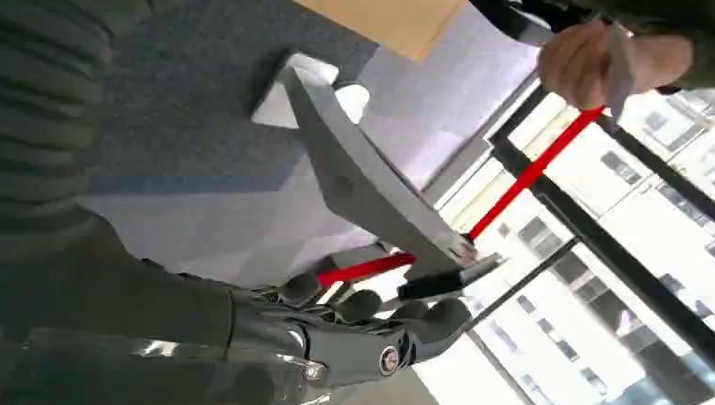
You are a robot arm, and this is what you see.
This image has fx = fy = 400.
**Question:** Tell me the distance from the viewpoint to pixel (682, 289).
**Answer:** Around 2.583 m.

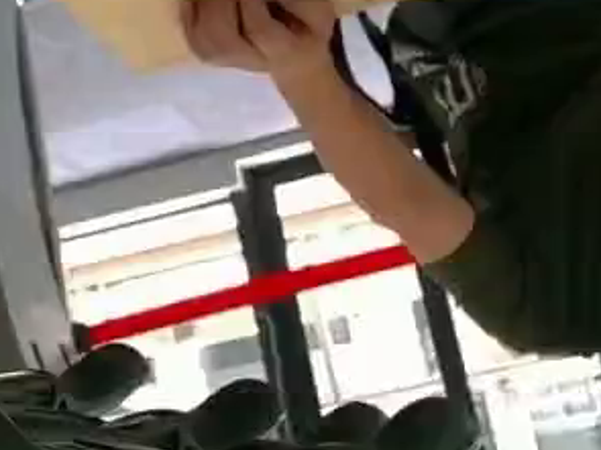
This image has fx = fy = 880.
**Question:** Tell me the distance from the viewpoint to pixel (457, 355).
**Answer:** Around 3.432 m.

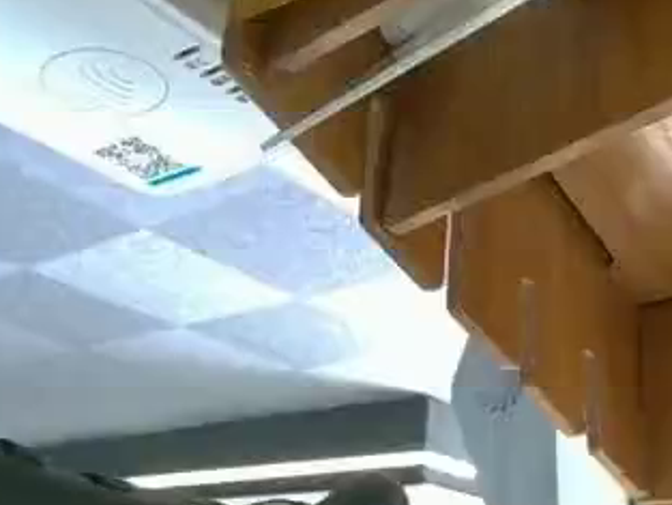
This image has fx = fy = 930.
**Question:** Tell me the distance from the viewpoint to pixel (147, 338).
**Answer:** Around 2.956 m.

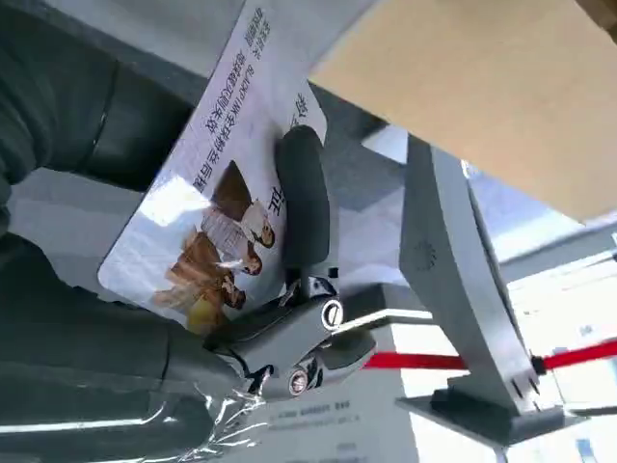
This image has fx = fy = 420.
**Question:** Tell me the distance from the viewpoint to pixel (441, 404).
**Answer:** Around 1.073 m.

